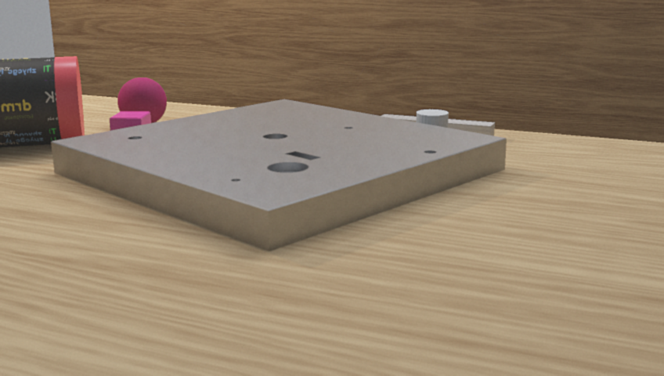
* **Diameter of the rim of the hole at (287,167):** 0.9 in
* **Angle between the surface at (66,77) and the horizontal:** 50 degrees
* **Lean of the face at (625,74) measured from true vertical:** 0 degrees
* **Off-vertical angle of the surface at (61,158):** 0 degrees
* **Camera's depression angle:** 16 degrees
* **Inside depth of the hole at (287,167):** 0.2 in
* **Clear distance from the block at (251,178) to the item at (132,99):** 2.5 in
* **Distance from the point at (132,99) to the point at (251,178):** 9.8 in
